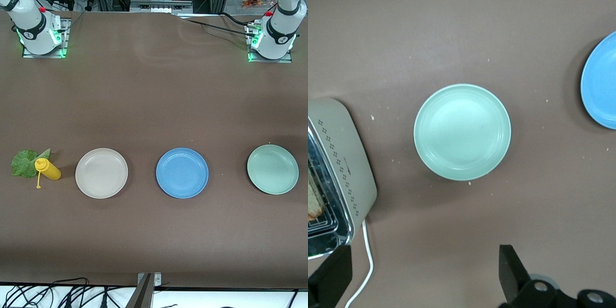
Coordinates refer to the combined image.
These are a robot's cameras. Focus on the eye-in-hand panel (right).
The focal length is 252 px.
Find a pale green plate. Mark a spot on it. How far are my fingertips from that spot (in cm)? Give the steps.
Where the fingertips would meet: pixel (426, 250), depth ≈ 16.4 cm
Pale green plate: pixel (463, 131), depth ≈ 53.1 cm
Forward = object depth - fingertip depth = 53.1 - 16.4 = 36.7 cm
Right of the fingertips ≈ 5.4 cm
Down from the fingertips ≈ -11.3 cm
Total distance = √(forward² + right² + down²) = √(36.7² + 5.4² + (-11.3)²) = 38.8 cm
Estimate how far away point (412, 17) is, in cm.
48.1
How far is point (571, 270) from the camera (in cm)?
62.9
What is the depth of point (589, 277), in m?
0.636
